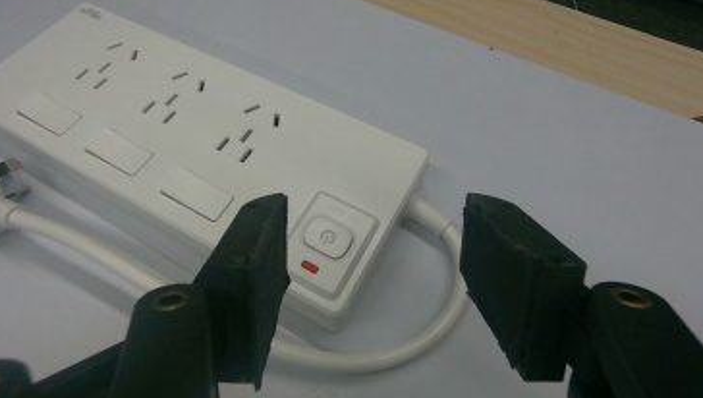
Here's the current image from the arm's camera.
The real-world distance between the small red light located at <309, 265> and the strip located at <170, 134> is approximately 9 cm.
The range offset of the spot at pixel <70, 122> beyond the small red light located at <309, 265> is 3 cm.
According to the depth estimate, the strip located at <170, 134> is 19 cm from the camera.
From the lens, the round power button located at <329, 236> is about 16 cm away.
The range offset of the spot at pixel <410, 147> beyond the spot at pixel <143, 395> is 14 cm.
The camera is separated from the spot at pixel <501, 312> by 8 cm.
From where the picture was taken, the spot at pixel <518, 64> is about 25 cm away.
